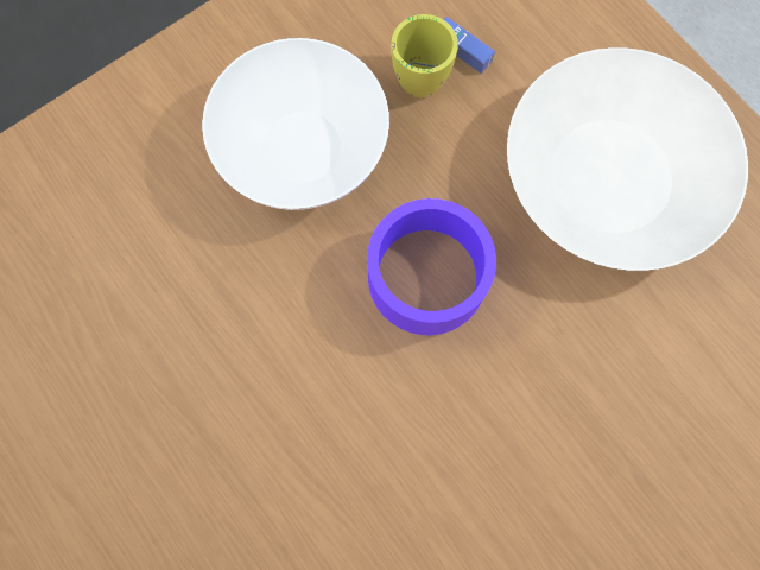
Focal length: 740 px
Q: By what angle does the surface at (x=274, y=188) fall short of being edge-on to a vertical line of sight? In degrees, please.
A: 49°
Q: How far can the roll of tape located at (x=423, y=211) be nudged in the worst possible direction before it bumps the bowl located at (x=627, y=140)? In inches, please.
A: 1.3 inches
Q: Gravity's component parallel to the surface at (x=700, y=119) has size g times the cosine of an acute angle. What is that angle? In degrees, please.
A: 46°
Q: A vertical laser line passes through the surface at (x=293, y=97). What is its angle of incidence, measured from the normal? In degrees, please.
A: 38°
